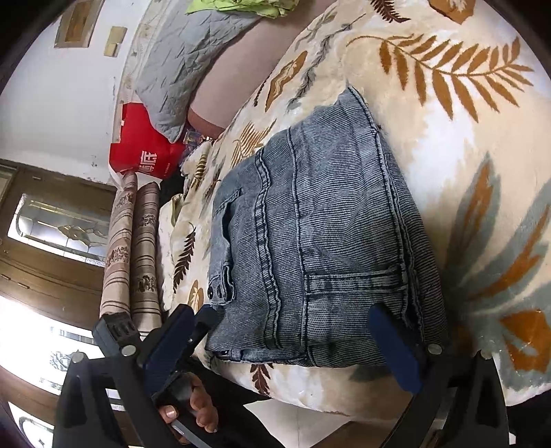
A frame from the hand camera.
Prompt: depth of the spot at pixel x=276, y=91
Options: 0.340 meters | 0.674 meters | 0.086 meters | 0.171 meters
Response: 0.340 meters

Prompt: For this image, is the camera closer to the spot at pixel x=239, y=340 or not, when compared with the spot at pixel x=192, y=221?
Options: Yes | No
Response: Yes

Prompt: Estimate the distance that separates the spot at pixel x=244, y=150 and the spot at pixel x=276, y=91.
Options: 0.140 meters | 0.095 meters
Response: 0.140 meters

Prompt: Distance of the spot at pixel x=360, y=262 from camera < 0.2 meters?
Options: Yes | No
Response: Yes

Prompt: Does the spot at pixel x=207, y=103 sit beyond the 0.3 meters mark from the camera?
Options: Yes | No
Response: Yes

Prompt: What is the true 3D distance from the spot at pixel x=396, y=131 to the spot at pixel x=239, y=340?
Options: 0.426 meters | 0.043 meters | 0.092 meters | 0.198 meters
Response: 0.198 meters

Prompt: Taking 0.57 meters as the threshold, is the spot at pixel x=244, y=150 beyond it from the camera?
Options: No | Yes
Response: No

